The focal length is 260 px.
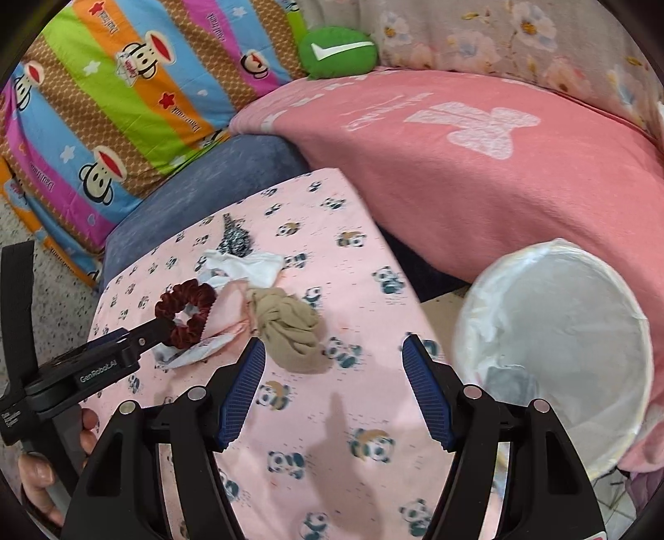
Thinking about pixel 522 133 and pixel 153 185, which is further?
pixel 153 185

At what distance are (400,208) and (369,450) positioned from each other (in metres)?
0.409

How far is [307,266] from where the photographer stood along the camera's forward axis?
0.995ft

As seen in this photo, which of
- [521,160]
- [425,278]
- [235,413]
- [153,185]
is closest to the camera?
[235,413]

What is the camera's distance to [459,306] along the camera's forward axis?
0.461 m

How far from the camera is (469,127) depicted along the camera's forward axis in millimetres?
337

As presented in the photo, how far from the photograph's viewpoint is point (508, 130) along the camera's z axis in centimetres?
31.4

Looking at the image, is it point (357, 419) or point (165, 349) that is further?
point (165, 349)

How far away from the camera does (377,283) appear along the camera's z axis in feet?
0.860

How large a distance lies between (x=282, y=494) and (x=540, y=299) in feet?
1.191

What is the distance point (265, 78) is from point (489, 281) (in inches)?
44.20

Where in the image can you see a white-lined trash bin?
(560, 353)

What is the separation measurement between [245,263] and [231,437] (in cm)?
25.0

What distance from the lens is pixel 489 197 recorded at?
28.8 centimetres

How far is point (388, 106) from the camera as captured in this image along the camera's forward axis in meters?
0.468

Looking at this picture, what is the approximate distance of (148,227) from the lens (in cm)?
56.9

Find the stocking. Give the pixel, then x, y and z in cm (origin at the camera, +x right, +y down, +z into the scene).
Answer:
(290,327), at (-3.8, 4.2, 22.2)

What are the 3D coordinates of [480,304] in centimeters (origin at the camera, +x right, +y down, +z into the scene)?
(12.5, 2.1, 19.3)

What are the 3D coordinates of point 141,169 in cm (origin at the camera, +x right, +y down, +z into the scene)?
(-70.1, -40.2, 68.2)

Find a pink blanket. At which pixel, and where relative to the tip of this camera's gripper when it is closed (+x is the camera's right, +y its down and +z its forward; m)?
(477, 165), offset (0.192, -0.190, 0.155)
